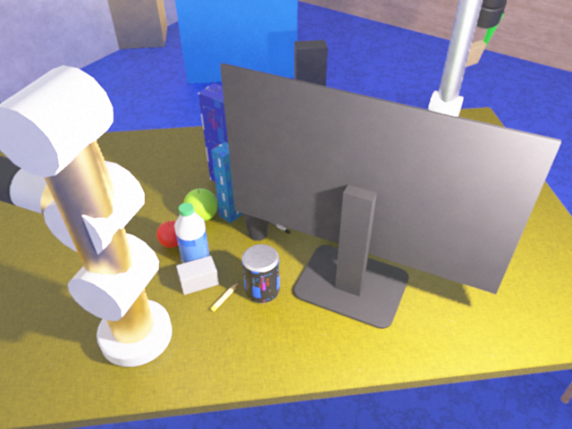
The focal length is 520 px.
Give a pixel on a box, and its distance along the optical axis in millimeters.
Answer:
(224,182), 1196 millimeters

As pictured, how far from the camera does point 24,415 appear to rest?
92.9 centimetres

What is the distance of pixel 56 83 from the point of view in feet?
2.218

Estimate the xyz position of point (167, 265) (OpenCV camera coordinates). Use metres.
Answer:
(-0.267, 0.116, 1.181)

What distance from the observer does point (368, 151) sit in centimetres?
88.3

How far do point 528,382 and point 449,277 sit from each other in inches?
48.48

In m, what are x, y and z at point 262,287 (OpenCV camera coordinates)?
(-0.048, 0.148, 1.060)

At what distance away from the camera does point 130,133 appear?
5.143 ft

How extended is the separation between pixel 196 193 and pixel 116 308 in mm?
436

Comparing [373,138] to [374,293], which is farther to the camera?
[374,293]

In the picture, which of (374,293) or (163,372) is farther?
(374,293)

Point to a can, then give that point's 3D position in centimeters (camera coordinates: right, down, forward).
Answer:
(261,273), at (-4.8, 11.8, 103.1)

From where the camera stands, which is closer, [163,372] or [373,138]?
[373,138]

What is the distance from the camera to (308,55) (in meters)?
2.501

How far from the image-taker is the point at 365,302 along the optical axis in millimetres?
1087

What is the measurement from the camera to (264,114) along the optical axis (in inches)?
36.71

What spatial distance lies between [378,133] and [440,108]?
50.0 cm

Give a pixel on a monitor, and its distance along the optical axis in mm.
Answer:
(379,188), 923 mm

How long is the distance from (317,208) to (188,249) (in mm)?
305

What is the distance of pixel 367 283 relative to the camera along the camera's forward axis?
1124 mm

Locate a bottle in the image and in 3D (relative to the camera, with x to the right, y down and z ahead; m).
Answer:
(190,234), at (-0.199, 0.042, 1.096)
